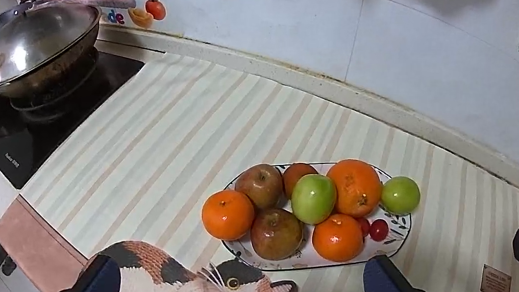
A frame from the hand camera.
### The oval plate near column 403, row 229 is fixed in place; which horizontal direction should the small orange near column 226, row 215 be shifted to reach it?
right

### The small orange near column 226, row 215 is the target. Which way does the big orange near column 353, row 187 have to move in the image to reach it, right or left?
left

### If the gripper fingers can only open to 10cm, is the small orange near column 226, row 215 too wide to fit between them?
no

